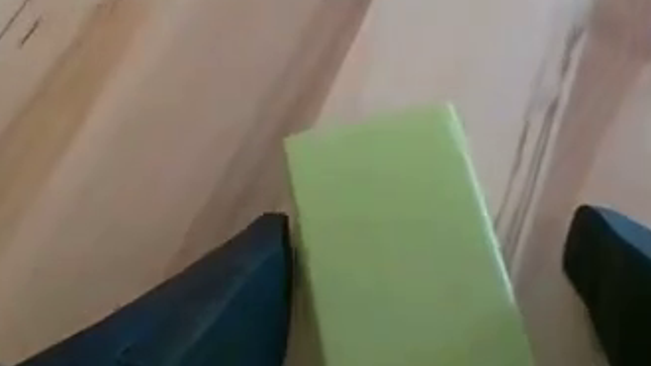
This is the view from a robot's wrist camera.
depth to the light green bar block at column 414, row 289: 8.7 centimetres.
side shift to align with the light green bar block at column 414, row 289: Left by 0.7 centimetres.
